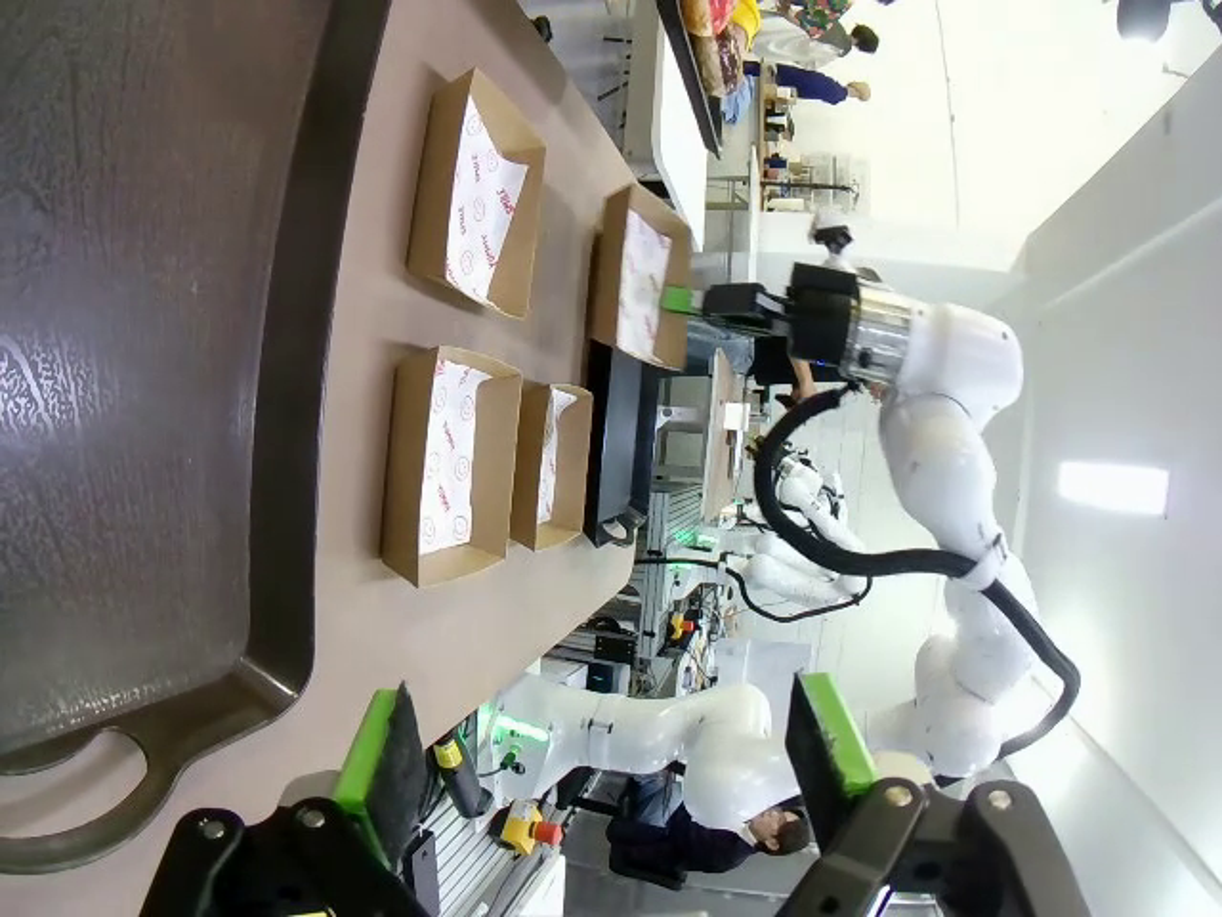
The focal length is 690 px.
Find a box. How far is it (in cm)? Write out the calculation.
Location: (499, 400)
Opposite edges: (440, 581), (460, 351)
Apparent size = sqrt((460 - 440)^2 + (581 - 351)^2) = 231 px
True size: about 15.7 cm
Distance = focal length * true size / apparent size = 690 * 15.7 / 231 = 46.9 cm
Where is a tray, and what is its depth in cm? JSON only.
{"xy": [176, 195], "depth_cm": 21.8}
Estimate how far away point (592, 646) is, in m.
2.762
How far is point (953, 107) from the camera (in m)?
3.619
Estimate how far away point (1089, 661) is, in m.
2.582
